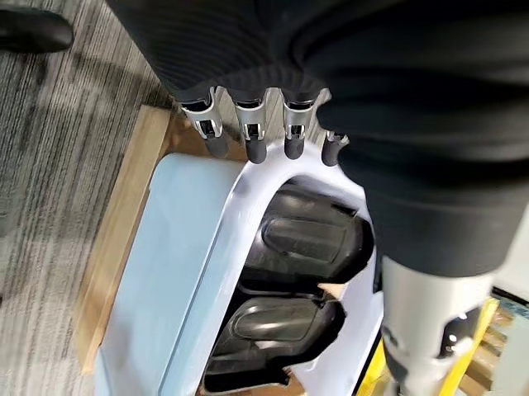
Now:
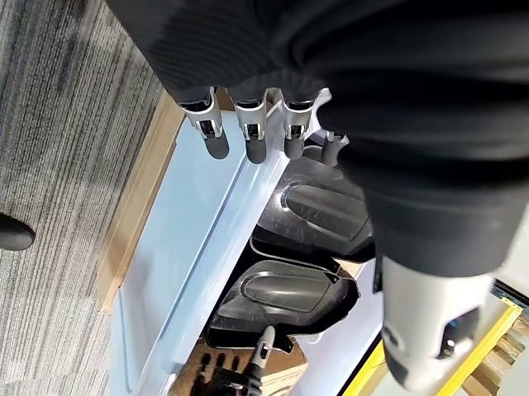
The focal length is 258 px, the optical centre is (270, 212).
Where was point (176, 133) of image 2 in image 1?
[149, 179]
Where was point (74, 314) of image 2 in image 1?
[51, 381]
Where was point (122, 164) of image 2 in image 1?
[92, 214]
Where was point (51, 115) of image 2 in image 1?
[14, 173]
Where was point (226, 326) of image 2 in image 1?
[220, 370]
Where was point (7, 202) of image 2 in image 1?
out of view
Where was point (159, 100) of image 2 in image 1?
[128, 147]
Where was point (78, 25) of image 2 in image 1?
[39, 86]
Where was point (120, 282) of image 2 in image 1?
[101, 338]
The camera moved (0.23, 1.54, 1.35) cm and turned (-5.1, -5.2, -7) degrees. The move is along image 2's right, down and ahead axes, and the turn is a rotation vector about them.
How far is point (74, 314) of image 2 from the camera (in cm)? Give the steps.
Match in image 1: (51, 381)
Lens distortion: small
Corrected for the turn = (51, 381) rotated by (5.1, 5.2, 7) degrees = (82, 317)
Disparity in x = 82 - 74 = 8 px, too small to triangulate
Estimated depth ≈ 67.2 cm
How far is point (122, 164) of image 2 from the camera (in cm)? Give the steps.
Match in image 1: (92, 214)
Lens distortion: small
Corrected for the turn = (92, 214) rotated by (5.1, 5.2, 7) degrees = (126, 172)
Disparity in y = 172 - 164 = 8 px, too small to triangulate
Estimated depth ≈ 56.0 cm
